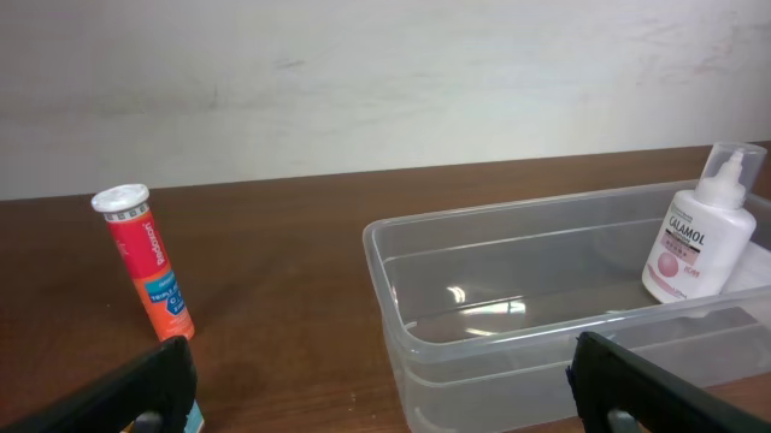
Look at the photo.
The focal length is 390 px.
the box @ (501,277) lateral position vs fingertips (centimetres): 10.0 right
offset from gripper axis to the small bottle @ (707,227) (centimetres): 25.1 right and 6.9 down
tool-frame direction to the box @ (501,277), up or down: down
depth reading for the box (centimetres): 34.5
